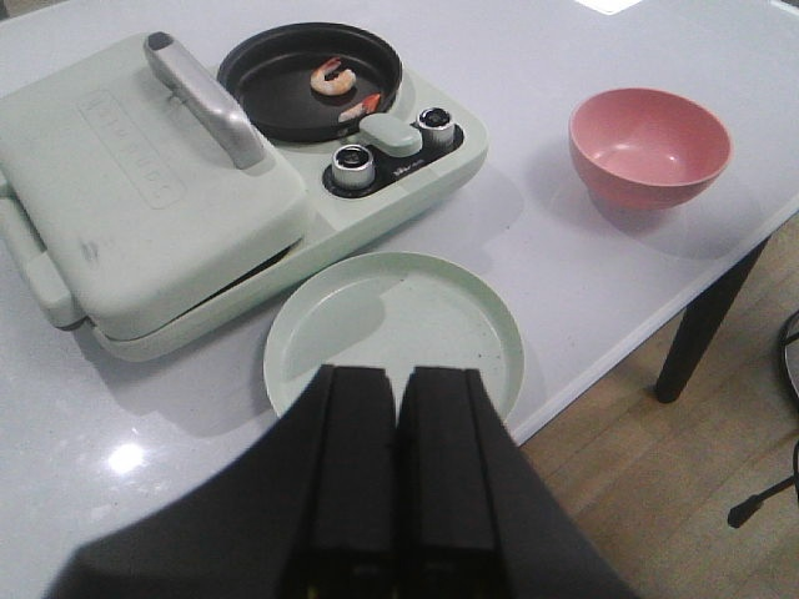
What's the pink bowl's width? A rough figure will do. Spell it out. Thirteen centimetres
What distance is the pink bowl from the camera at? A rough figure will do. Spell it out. Fifty-eight centimetres
